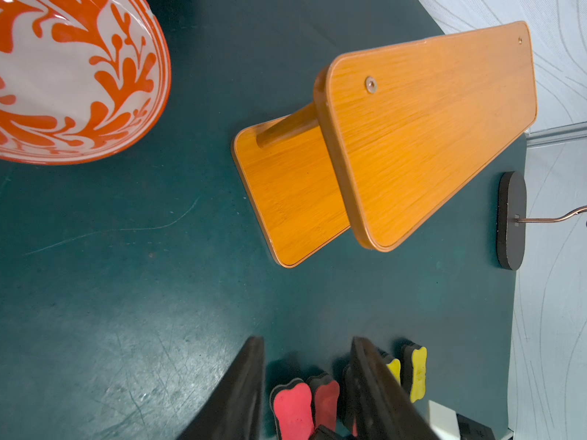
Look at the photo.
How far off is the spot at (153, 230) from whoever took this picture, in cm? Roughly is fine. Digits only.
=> 20
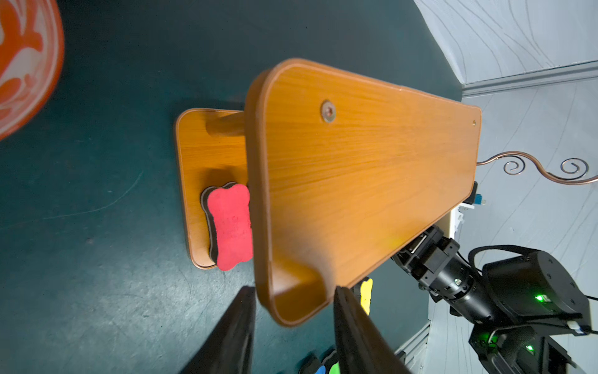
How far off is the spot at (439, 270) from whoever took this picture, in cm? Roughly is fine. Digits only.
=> 25
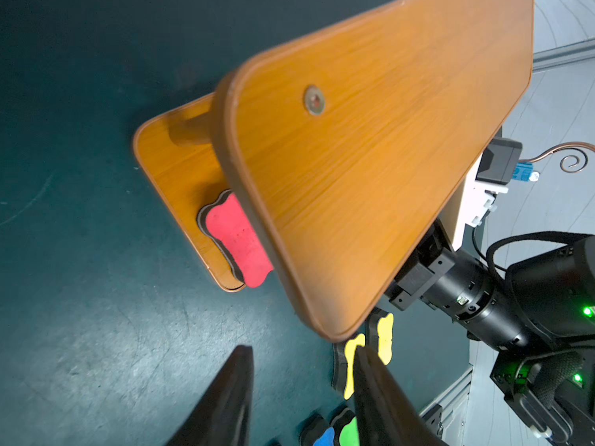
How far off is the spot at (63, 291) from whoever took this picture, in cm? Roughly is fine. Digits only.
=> 16
